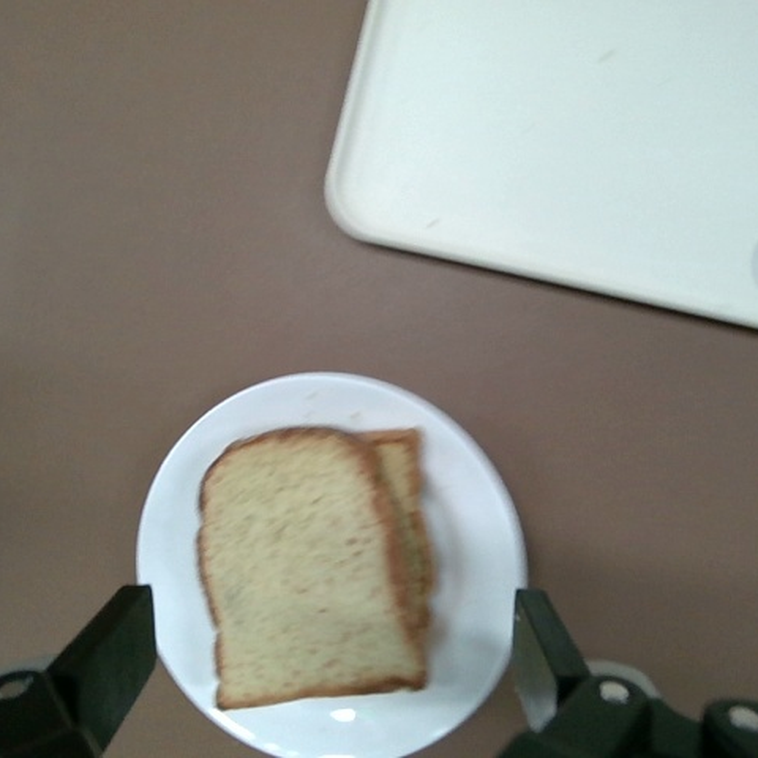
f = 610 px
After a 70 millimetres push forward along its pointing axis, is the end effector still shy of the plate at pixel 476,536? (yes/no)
Yes.
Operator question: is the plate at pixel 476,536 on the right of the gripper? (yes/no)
Yes.
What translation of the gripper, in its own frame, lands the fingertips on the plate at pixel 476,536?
Right by 65 millimetres, then down by 44 millimetres, then forward by 165 millimetres.
